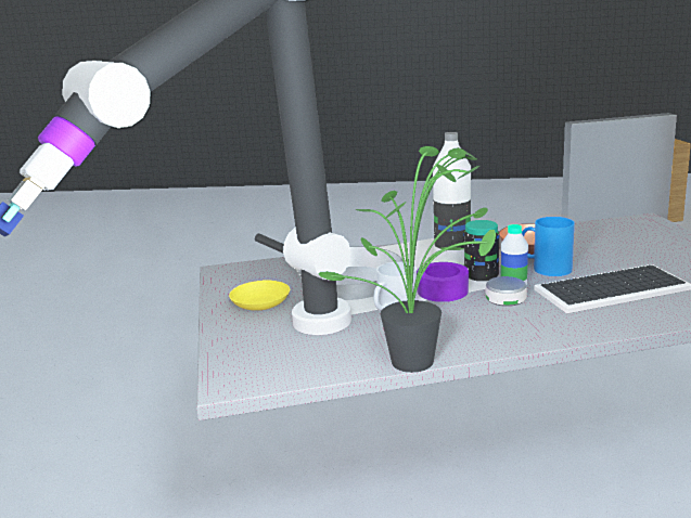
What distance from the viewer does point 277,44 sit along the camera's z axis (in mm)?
1231

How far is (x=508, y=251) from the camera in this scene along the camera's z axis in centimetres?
154.2

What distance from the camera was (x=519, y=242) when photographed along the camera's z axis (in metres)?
1.535

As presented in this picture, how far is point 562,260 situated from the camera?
1.603 metres

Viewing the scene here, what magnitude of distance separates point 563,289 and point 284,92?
0.711 meters

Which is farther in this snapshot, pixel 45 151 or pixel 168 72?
pixel 168 72

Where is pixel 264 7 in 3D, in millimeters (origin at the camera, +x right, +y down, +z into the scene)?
(-133, -413, 1178)

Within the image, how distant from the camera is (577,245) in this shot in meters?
1.794

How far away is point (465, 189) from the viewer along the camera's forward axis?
5.429 feet

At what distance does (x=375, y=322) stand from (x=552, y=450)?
3.193ft

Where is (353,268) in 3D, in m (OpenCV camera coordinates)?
(0.018, 0.022, 1.728)

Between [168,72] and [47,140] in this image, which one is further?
[168,72]

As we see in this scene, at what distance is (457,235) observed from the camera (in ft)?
5.526

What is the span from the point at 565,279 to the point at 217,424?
1.294 metres

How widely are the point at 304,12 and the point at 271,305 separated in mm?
599

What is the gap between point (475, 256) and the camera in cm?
159.2

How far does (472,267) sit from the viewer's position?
160.6cm

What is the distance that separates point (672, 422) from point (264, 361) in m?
1.492

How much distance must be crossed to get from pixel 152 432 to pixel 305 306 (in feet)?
3.831

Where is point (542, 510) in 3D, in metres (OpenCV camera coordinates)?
(0.517, 0.660, 1.893)
